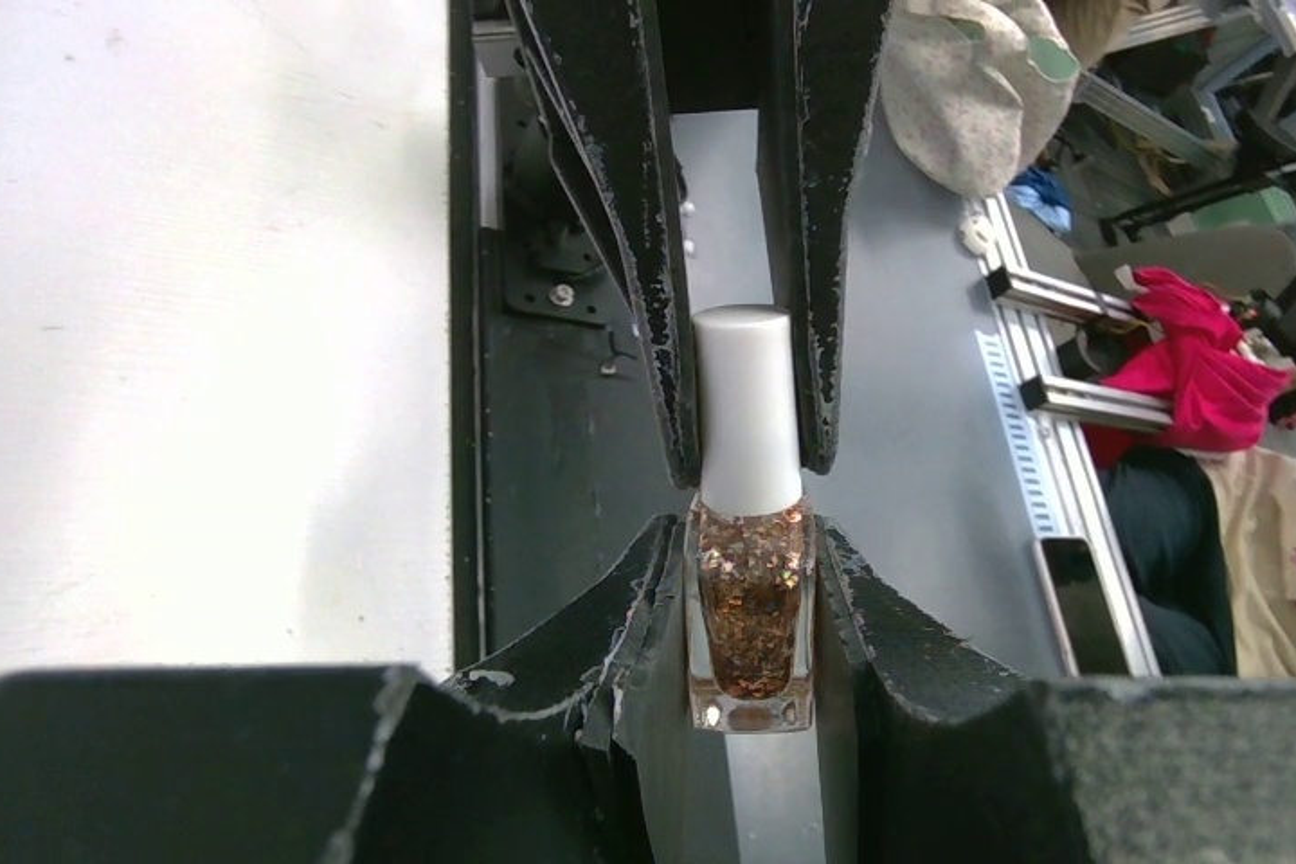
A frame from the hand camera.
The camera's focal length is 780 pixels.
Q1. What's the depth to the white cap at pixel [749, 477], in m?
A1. Approximately 0.123 m.

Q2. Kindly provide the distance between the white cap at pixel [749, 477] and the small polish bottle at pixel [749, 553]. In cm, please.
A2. Approximately 1.2 cm.

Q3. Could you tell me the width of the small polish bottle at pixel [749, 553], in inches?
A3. Approximately 0.8 in.

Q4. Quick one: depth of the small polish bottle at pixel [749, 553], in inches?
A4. Approximately 4.8 in.

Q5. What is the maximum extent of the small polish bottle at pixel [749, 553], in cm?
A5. Approximately 7.1 cm.

